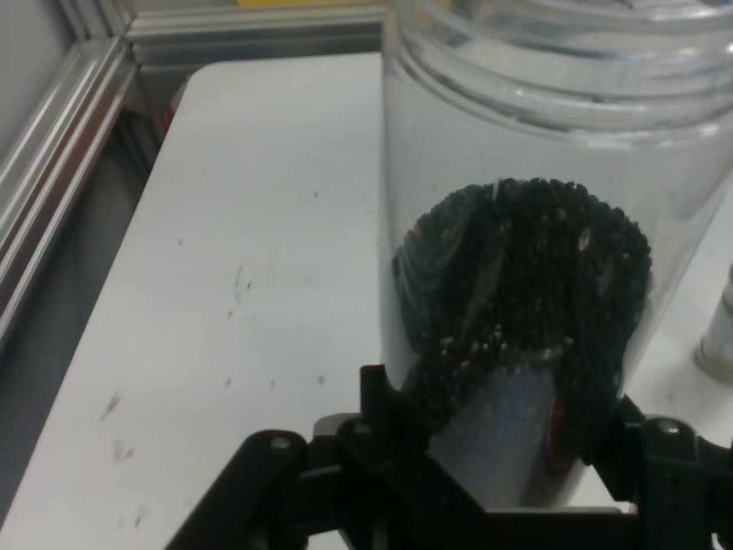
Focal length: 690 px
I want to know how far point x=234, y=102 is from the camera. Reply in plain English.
In camera coordinates, point x=234, y=102 has a depth of 0.670 metres.
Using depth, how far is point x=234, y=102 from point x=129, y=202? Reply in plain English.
The distance from point x=234, y=102 to point x=129, y=202 is 0.419 metres.
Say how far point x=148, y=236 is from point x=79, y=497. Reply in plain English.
Measured point to point, point x=148, y=236 and point x=79, y=497 are 0.218 metres apart.
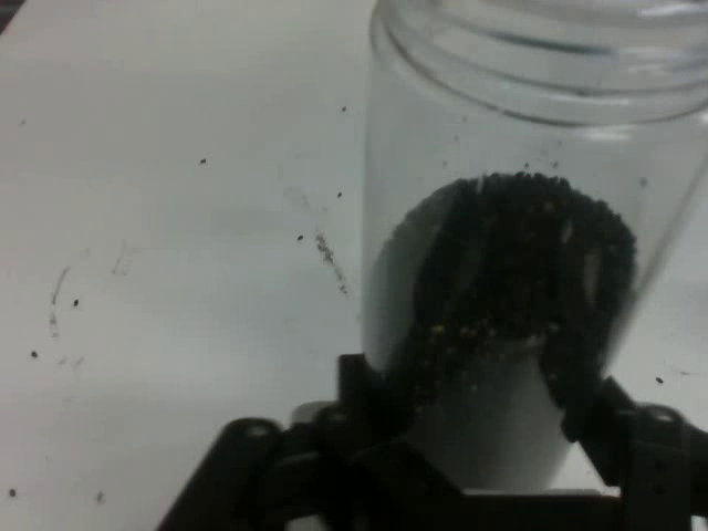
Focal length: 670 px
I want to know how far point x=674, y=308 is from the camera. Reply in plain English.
In camera coordinates, point x=674, y=308 has a depth of 0.289 metres.
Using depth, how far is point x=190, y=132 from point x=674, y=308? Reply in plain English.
The distance from point x=190, y=132 to point x=674, y=308 is 0.260 metres.
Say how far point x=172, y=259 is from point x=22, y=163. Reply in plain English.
Measured point to point, point x=172, y=259 and point x=22, y=163 are 0.113 metres apart.
